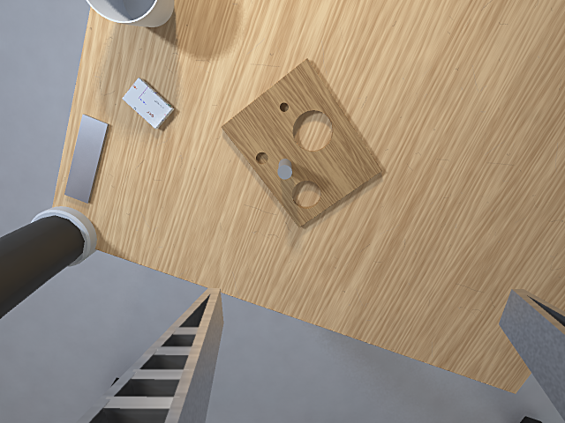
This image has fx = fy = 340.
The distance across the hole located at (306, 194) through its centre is 41 mm.
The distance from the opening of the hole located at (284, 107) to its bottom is 8 mm.
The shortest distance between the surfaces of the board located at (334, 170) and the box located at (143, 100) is 67 mm.
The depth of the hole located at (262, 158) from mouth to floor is 6 mm.
